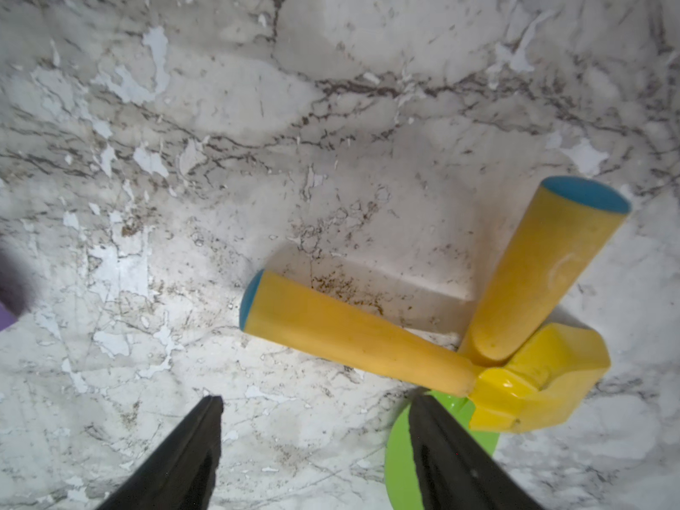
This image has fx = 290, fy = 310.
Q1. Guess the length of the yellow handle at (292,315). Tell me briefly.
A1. close to 10.8 centimeters

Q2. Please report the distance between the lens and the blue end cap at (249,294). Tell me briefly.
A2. Depth: 10.9 centimeters.

